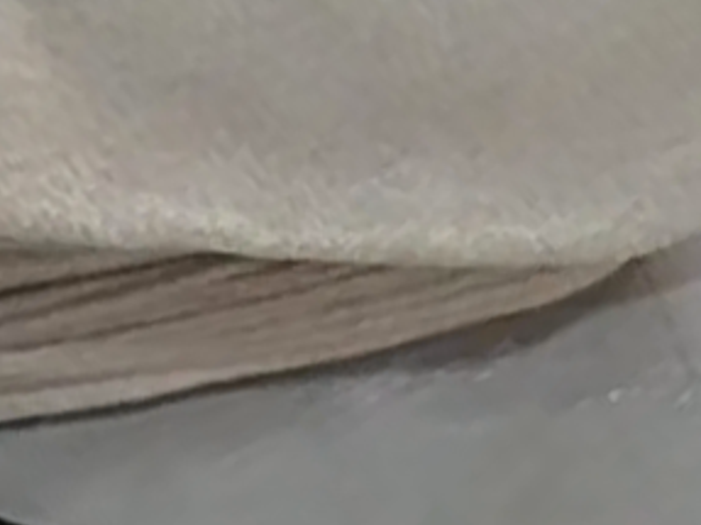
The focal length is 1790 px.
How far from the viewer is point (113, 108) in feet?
1.987

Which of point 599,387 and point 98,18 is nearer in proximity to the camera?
point 98,18

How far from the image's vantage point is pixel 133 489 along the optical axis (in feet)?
2.397

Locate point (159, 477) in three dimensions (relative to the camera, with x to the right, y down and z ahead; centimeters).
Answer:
(-7.5, 8.6, 73.2)

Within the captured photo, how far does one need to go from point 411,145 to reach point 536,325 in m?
0.145

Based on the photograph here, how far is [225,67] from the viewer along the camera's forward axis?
0.613 meters

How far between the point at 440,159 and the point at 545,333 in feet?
0.461

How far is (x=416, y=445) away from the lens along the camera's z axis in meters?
0.724

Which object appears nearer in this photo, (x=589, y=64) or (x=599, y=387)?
(x=589, y=64)

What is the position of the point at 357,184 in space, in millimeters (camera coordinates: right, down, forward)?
(3, -27, 630)

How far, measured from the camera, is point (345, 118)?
2.049ft

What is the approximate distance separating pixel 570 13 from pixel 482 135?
0.053 meters

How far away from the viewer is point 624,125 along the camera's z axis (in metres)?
0.629

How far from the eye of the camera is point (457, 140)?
24.75 inches

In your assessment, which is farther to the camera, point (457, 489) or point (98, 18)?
point (457, 489)

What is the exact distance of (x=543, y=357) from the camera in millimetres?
736

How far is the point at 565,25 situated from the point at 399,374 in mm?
185

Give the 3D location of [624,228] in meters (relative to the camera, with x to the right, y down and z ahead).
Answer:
(0.098, -0.012, 0.636)

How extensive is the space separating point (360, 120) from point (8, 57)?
118 mm

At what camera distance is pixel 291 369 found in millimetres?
739

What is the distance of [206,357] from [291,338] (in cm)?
3.5
